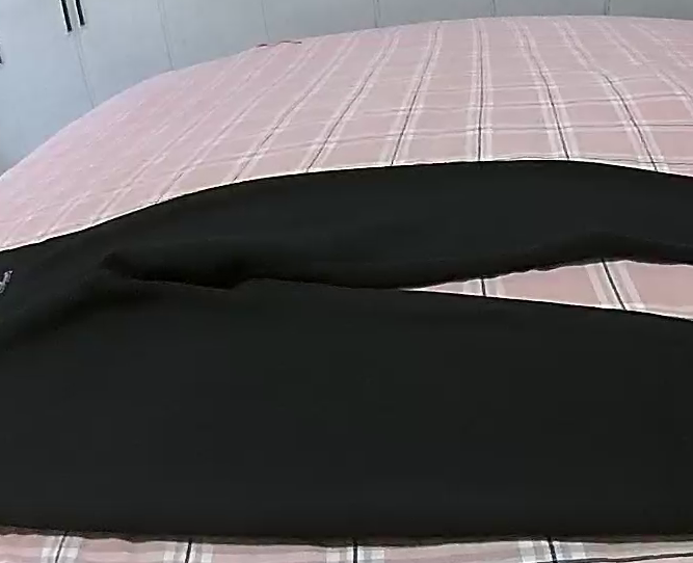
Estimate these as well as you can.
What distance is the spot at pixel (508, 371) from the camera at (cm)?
33.1

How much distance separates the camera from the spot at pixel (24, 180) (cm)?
95.0

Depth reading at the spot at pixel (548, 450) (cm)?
27.7

